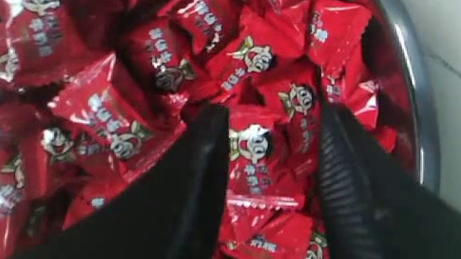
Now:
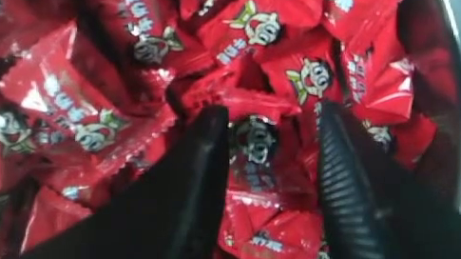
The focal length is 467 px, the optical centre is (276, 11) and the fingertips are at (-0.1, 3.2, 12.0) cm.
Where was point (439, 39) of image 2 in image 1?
[395, 63]
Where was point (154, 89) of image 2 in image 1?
[171, 109]
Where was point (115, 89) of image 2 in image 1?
[142, 107]
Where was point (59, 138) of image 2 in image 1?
[94, 150]
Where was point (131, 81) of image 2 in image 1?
[153, 103]
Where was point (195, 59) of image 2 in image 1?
[203, 87]
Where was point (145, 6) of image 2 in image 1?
[166, 42]
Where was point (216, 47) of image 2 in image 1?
[220, 76]
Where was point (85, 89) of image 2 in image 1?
[121, 104]
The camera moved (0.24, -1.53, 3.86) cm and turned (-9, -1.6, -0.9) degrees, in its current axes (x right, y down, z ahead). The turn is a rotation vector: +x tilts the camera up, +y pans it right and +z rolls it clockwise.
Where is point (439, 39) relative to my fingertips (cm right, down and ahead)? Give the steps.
Match in image 1: (395, 63)
Lens distortion: small
Corrected for the turn = (395, 63) rotated by (9, 1.6, 0.9) degrees = (408, -9)
Shift in y = -9 − 39 = -48 px
Pixels from centre = -9 − 11 = -20 px
Depth = (focal length × move down − pixels from centre × move ahead) / shift = (467 × (-1.53) − (-20) × 3.86) / (-48) = (-714.51 − (-77.2)) / (-48) = -637.31 / (-48) = 13.3 cm
Right of the camera = (x − centre x) × depth / focal length = (439 − 276) × 13.3 / 467 = 4.6 cm
Down from the camera = (y − centre y) × depth / focal length = (39 − 11) × 13.3 / 467 = 0.8 cm
From the fingertips = (right, down, depth) − fingertips = (4.6, 0.8, 13.3) − (-0.1, 3.2, 12.0) = (4.7, -2.4, 1.3) cm
Between the fingers? no
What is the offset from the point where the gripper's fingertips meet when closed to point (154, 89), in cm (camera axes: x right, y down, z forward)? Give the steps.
Match in image 1: (171, 109)
Lens distortion: small
Corrected for the turn = (171, 109) rotated by (9, 1.6, 0.9) degrees = (186, 32)
Shift in y = 32 − 89 = -57 px
Pixels from centre = 32 − 11 = 21 px
Depth = (focal length × move down − pixels from centre × move ahead) / shift = (467 × (-1.53) − 21 × 3.86) / (-57) = (-714.51 − 81.06) / (-57) = -795.57 / (-57) = 14.0 cm
Right of the camera = (x − centre x) × depth / focal length = (154 − 276) × 14.0 / 467 = -3.7 cm
Down from the camera = (y − centre y) × depth / focal length = (89 − 11) × 14.0 / 467 = 2.3 cm
From the fingertips = (right, down, depth) − fingertips = (-3.7, 2.3, 14.0) − (-0.1, 3.2, 12.0) = (-3.6, -0.9, 2.0) cm
Between the fingers? no
